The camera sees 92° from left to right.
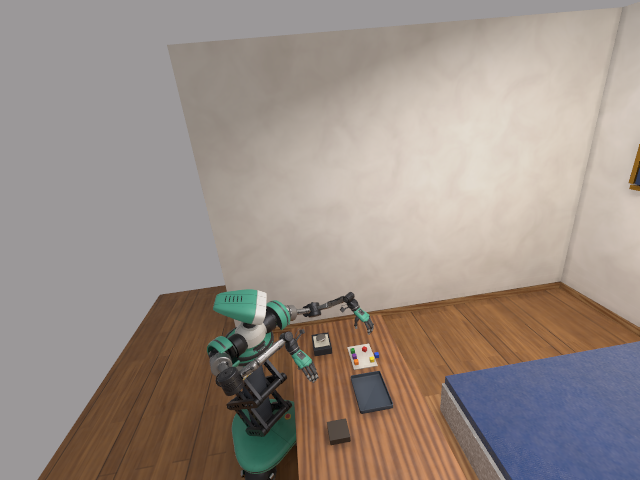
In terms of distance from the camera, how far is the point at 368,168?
297.5 cm

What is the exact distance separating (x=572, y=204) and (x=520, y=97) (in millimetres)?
1389

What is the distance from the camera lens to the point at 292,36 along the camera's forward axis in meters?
2.50

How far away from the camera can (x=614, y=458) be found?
1.48 metres

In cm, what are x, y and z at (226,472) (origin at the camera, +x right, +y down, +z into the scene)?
(-65.3, 162.4, 217.2)

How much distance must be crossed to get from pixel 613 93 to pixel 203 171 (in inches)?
152.07

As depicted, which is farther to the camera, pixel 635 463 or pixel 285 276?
pixel 285 276

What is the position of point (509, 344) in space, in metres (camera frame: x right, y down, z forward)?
(1.841, 1.015, 3.021)

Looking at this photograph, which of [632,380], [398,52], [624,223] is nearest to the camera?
[632,380]

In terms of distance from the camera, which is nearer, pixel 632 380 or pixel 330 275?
pixel 632 380

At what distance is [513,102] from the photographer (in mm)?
2919

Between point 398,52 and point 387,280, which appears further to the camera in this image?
point 387,280

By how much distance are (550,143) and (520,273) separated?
146.8 cm

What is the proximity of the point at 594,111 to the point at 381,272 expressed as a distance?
2.61 m

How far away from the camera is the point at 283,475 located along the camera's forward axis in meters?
2.12

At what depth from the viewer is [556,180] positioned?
3275 mm

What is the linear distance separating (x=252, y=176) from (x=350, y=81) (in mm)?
1194

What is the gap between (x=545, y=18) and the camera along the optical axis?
8.823 ft

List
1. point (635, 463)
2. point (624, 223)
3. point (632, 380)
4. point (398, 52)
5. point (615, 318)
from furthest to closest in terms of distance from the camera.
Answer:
point (615, 318) → point (624, 223) → point (398, 52) → point (632, 380) → point (635, 463)

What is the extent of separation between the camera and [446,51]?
105.76 inches

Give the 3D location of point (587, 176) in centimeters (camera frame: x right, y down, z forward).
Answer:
(280.7, -66.6, 326.3)

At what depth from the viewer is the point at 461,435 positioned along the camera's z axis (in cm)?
185.7

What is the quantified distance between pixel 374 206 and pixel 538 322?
2127 mm
